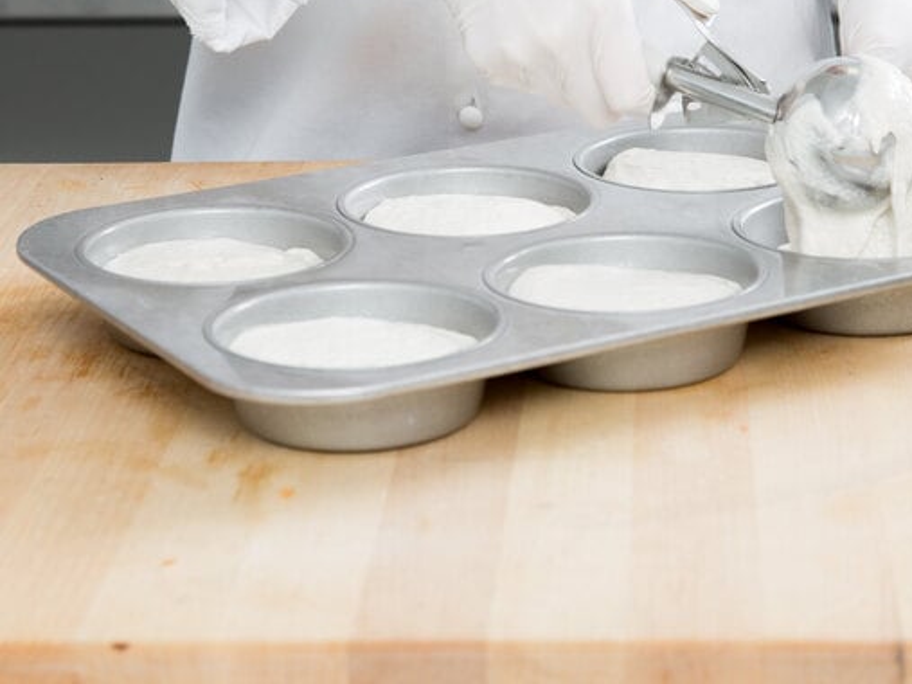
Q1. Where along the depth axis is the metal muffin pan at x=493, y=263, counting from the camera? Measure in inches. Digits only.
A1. 38.2

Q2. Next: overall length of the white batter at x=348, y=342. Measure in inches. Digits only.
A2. 3.4

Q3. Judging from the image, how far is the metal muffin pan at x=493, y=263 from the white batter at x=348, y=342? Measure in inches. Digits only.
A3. 2.8

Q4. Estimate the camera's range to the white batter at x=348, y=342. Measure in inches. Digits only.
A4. 36.5

